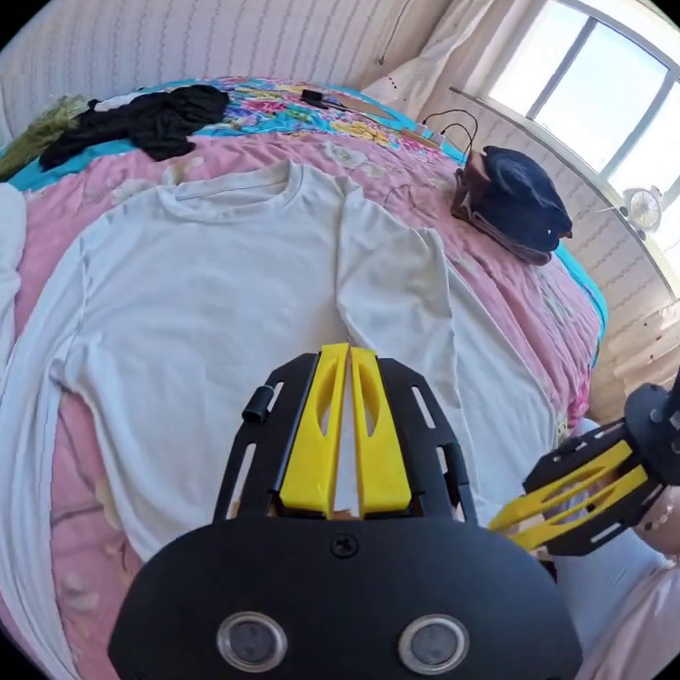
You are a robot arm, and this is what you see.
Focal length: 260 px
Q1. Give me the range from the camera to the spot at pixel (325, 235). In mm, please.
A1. It's roughly 366 millimeters from the lens.

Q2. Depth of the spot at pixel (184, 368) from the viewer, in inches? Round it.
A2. Roughly 8 inches.

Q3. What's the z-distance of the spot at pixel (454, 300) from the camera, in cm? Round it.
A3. I'd say 35 centimeters.

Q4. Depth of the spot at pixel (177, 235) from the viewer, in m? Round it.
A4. 0.29 meters.

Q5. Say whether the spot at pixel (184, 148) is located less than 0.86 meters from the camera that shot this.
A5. yes

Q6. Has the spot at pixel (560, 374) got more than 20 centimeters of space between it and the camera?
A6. yes

